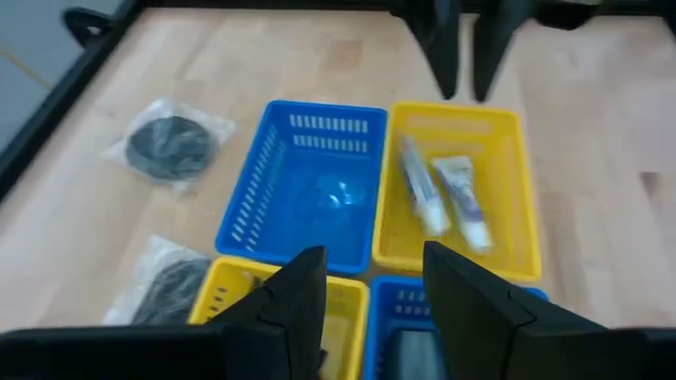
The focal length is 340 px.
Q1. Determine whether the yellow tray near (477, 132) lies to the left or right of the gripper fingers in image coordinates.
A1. right

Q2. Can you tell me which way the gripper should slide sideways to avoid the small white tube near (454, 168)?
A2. left

